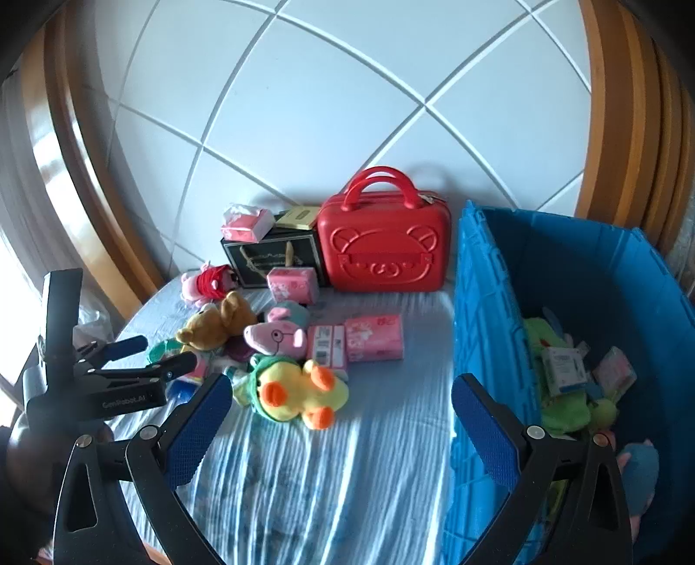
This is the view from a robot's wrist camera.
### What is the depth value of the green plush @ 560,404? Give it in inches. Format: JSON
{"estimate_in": 10.5}

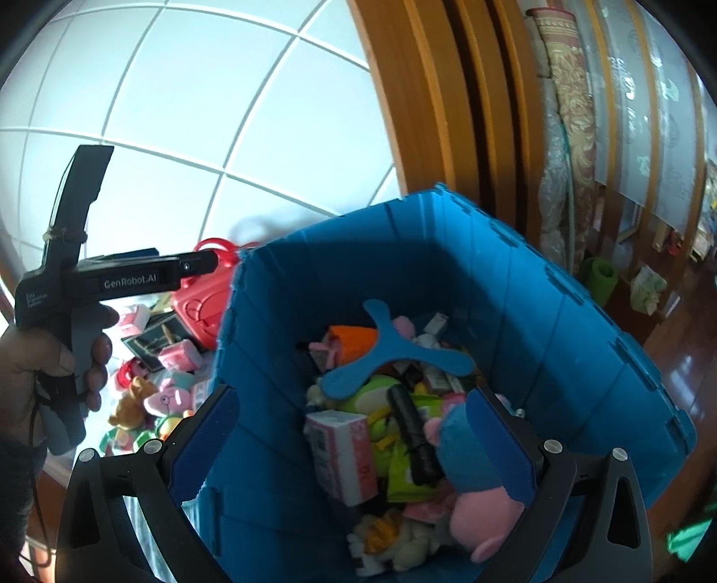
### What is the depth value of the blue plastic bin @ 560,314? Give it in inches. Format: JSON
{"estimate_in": 9.8}

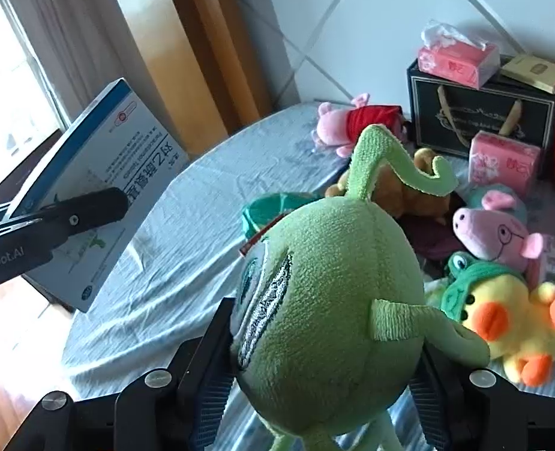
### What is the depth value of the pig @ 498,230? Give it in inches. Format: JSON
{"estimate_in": 15.7}

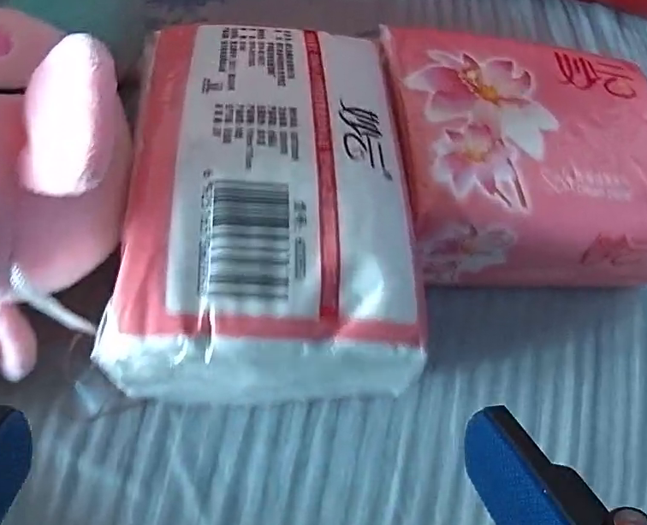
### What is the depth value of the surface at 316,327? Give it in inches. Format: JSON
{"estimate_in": 4.7}

